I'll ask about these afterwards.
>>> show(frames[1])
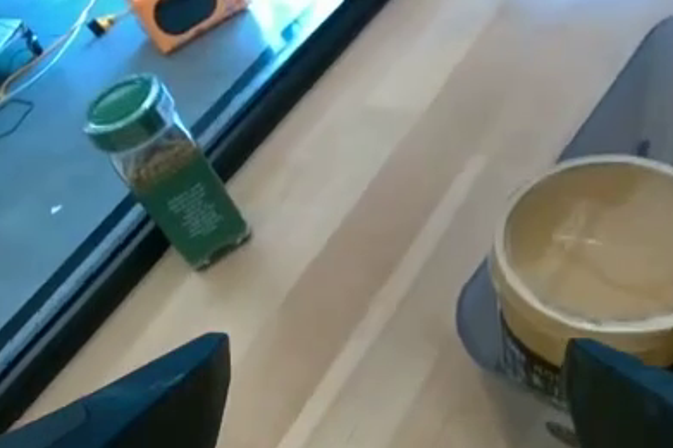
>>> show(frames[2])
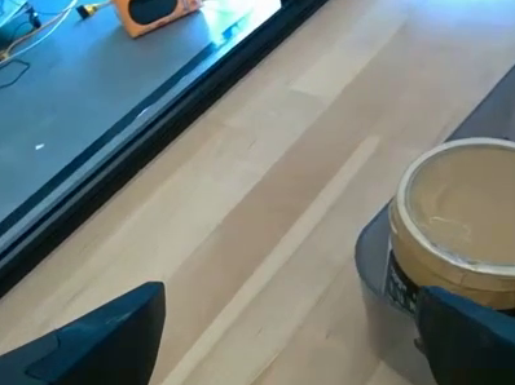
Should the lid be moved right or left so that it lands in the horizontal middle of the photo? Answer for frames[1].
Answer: right
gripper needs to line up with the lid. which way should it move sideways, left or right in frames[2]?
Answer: right
